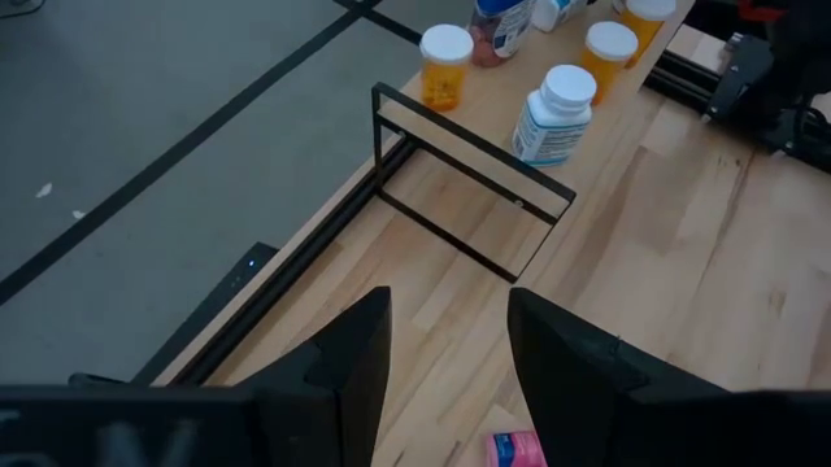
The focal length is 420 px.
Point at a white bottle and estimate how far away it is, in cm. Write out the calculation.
Pixel: (555, 117)
Edges: (527, 101), (585, 130)
Span in pixels = sqrt((585 - 527)**2 + (130 - 101)**2) = 65 px
Actual span ~ 5.4 cm
Depth = focal length * actual span / span in pixels = 420 * 5.4 / 65 = 34.9 cm
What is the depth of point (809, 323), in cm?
48.9
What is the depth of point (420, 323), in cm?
46.4
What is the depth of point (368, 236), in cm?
50.8
